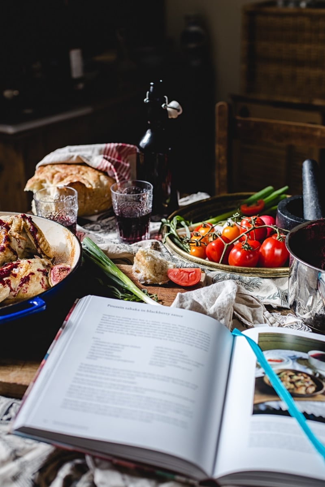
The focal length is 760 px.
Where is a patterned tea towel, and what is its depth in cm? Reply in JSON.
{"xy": [98, 158], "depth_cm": 148.0}
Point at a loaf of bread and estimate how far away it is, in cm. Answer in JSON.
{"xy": [79, 181], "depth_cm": 143.5}
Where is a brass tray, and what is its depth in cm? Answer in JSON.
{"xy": [210, 212], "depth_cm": 145.8}
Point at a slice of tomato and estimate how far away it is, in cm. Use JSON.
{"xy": [185, 276], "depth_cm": 118.4}
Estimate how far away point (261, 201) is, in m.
1.436
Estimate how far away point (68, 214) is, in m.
1.373
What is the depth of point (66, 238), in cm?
119.0
